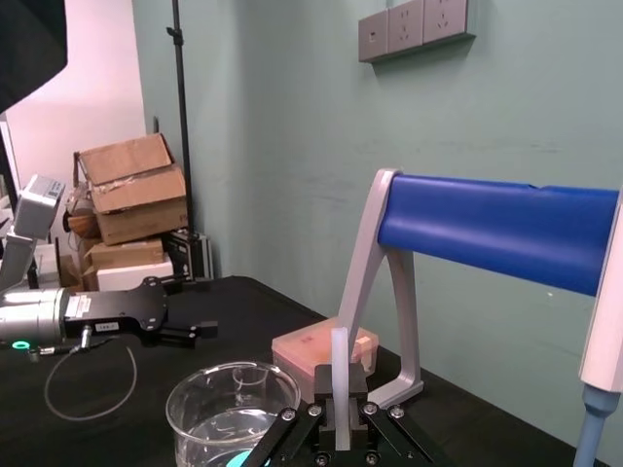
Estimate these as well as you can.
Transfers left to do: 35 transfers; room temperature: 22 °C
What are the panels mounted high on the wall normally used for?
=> They are power sockets, used for plugging in electrical devices.
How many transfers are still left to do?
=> 35 transfers
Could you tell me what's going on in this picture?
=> A robot gripper is at the bottom of the view, above a table with a black cover, close to a clear round container and a pinkish plastic box. A rack with a blue crosspiece stands to the right, and another robot arm reaches in from the left. Cardboard boxes are piled up in the background near a pale green wall.
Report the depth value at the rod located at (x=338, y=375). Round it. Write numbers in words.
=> Sixteen centimetres.
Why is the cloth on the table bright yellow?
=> It isn't yellow; it's black.
